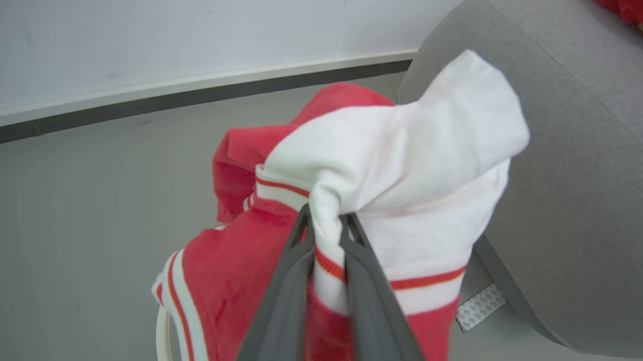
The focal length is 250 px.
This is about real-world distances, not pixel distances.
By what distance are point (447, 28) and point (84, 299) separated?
2.353 feet

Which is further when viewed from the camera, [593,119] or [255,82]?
[255,82]

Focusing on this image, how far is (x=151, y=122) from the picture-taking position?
52.6cm

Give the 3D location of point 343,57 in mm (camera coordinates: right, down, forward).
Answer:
(57, -351, 639)

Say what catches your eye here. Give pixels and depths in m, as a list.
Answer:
- patterned strip (480, 306): 0.459 m

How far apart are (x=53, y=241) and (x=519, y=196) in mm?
731

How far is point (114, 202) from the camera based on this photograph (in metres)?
0.43

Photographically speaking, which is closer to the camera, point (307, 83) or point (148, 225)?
point (148, 225)

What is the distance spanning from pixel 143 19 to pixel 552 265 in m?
0.74

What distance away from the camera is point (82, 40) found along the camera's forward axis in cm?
38.9

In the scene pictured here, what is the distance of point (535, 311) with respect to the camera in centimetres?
36.1

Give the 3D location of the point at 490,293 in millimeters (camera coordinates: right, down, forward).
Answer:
(331, 202, 473)

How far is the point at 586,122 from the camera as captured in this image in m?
0.27

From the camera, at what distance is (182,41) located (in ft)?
1.51

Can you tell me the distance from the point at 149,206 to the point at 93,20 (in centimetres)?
31.9

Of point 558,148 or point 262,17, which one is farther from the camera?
point 262,17

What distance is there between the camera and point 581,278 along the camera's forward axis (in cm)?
29.0

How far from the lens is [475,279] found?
1.580 feet
